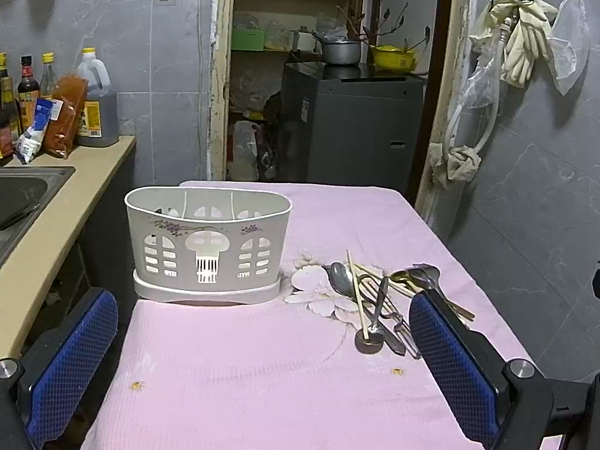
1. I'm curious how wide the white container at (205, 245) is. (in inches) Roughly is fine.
7 inches
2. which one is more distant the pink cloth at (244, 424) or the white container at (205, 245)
the white container
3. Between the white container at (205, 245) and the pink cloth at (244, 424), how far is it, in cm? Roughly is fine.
19 centimetres
